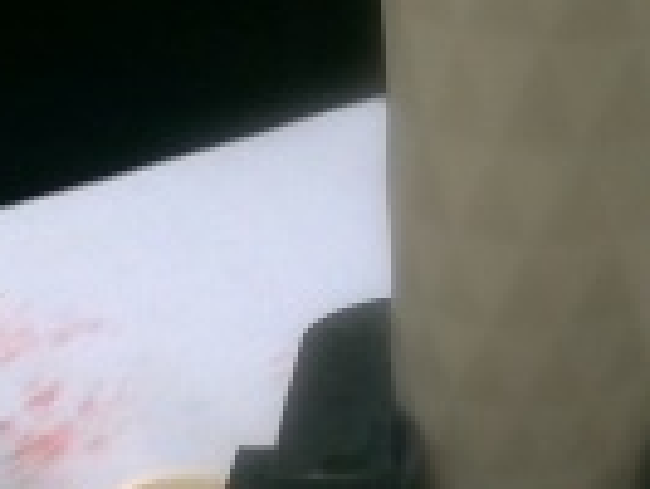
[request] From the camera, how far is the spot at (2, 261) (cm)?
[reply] 48.8
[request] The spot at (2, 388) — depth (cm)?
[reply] 40.4
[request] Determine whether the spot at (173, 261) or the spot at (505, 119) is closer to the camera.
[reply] spot at (505, 119)
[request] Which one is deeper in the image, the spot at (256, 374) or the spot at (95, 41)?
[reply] spot at (95, 41)
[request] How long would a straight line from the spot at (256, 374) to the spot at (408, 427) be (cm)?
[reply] 33.0
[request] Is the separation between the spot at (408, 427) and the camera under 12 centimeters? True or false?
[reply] True
